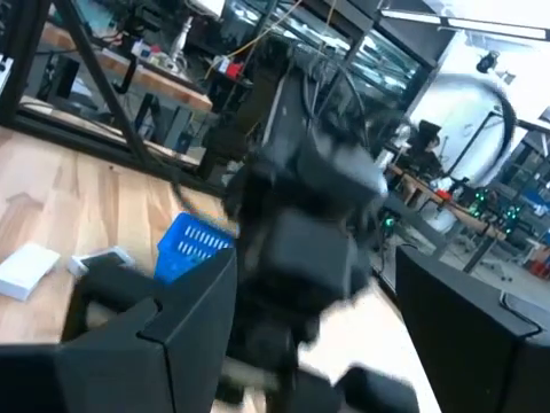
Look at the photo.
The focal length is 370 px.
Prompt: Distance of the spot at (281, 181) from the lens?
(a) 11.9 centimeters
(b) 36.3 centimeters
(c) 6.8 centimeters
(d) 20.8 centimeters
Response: d

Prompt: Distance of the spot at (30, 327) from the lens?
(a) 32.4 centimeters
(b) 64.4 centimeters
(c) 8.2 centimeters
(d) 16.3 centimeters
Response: a

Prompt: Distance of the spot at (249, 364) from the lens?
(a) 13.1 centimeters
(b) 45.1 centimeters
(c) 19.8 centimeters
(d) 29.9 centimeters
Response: c

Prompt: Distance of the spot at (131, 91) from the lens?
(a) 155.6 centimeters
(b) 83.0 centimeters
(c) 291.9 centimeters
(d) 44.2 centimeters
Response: a

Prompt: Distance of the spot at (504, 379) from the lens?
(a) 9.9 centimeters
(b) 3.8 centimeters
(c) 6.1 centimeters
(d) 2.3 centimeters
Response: c

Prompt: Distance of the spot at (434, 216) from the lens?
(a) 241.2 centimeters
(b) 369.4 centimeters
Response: b

